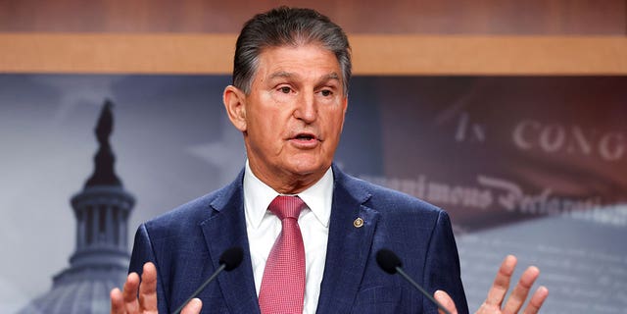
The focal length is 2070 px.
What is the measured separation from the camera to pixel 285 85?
15.0 ft

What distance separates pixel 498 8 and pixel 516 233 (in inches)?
46.3

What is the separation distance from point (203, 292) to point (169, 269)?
18 centimetres

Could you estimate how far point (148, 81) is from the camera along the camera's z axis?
8062mm

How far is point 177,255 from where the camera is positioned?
4.52m

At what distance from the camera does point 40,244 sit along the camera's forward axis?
7.81 meters

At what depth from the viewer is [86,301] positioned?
7715 mm

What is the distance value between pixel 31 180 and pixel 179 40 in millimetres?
794

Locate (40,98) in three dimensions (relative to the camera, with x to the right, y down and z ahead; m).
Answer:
(-1.05, -0.22, 7.99)

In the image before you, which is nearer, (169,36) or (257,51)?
(257,51)

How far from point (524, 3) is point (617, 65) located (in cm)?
64

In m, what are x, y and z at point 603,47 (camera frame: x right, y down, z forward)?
(1.14, -0.43, 8.16)

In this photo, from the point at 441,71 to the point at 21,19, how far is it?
1.78 metres

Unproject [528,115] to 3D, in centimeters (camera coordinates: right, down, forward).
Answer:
(83, -16, 800)

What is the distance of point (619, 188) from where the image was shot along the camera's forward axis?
7883mm

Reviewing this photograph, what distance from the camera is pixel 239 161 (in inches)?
313

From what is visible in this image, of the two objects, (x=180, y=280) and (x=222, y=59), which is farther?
(x=222, y=59)

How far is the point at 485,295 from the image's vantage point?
25.7ft

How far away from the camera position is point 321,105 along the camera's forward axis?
4.52m

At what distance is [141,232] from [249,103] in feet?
1.26
